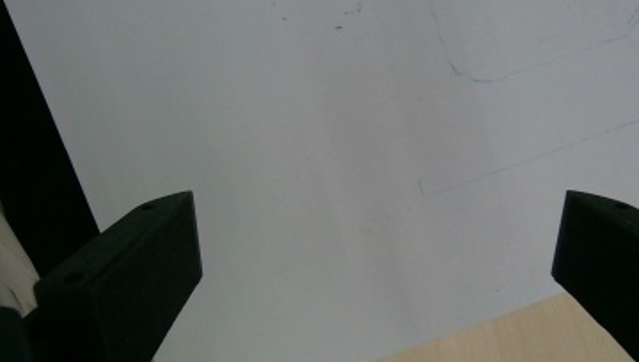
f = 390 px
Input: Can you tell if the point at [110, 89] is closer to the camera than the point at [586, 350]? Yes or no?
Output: yes
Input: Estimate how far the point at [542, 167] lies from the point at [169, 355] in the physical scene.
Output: ~37.3 centimetres
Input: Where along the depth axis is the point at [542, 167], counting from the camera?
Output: ~34.2 centimetres
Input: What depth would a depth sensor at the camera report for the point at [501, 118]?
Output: ~33.5 centimetres
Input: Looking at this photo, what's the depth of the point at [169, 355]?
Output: ~34.1 centimetres
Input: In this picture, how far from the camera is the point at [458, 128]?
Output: ~33.4 centimetres
